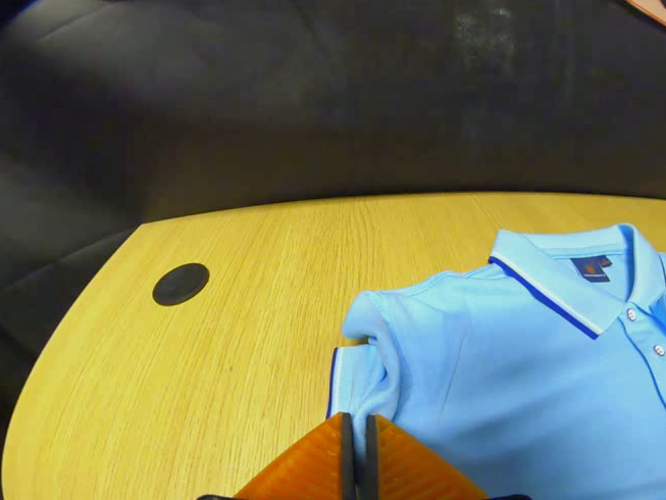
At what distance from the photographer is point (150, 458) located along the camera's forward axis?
0.401ft

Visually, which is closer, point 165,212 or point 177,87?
point 177,87

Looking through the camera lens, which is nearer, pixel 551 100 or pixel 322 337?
pixel 322 337

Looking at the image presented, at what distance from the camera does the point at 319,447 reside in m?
0.100

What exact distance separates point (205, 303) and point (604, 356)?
10.73 inches

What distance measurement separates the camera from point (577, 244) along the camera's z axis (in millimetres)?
220

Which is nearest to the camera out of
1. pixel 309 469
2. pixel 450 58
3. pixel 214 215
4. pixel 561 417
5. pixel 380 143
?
pixel 309 469

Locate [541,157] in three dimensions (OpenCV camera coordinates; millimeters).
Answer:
(218, -120, 286)

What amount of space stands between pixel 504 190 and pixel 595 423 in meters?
0.288

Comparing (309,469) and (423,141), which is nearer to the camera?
(309,469)

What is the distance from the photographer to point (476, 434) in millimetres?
119

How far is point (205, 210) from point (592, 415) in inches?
15.63

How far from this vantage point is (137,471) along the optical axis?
11.4 centimetres

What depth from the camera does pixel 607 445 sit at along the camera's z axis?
9.0 centimetres

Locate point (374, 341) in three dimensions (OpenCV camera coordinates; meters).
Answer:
(0.022, 0.056, 0.170)

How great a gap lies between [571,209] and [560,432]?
0.272m

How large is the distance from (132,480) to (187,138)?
0.317 metres

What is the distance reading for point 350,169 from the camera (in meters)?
0.314

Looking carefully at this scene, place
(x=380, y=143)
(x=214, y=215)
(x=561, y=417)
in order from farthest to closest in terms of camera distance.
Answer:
(x=214, y=215) > (x=380, y=143) > (x=561, y=417)

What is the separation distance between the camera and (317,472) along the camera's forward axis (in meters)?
0.082

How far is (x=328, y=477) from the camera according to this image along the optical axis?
8.0 cm

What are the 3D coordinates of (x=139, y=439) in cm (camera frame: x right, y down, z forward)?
(-11.7, 11.7, 13.3)

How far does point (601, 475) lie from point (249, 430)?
0.185m
